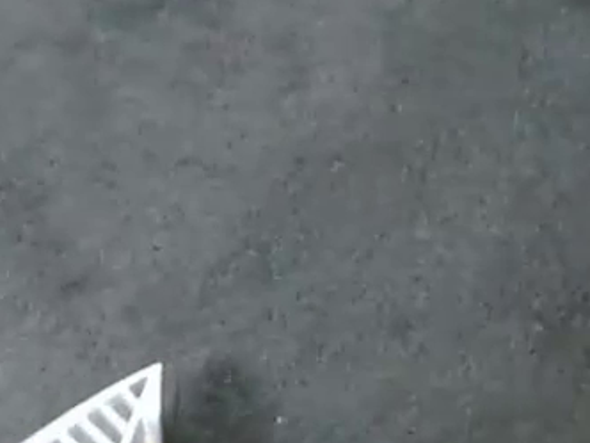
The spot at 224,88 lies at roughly 138 millimetres from the camera.
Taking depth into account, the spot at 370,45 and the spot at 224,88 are 26 millimetres apart.
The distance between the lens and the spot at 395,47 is 142 millimetres.
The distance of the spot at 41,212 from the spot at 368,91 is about 59 millimetres.
